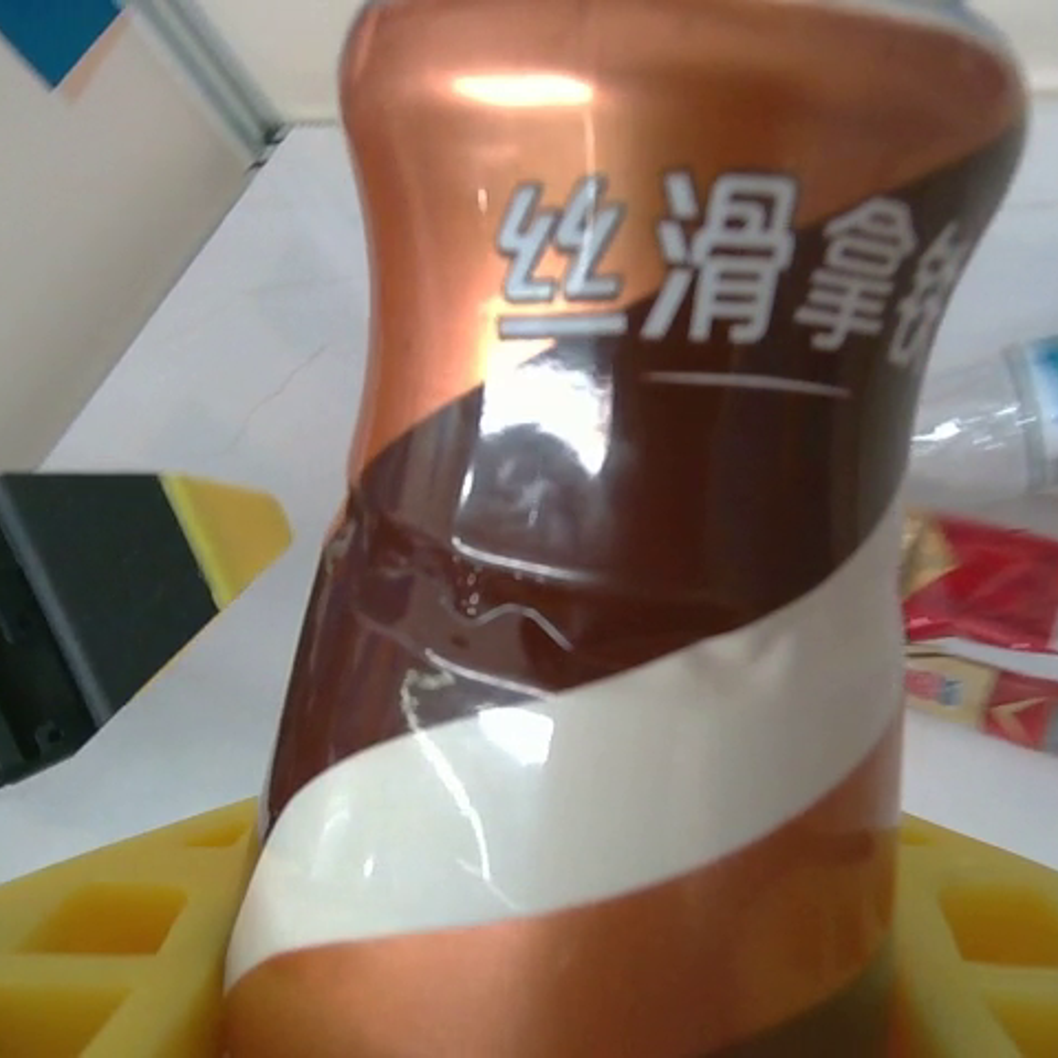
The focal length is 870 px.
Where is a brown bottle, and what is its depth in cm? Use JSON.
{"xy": [580, 805], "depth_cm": 5.4}
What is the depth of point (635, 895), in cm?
5.3
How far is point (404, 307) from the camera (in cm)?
6.3
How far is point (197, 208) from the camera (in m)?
0.806
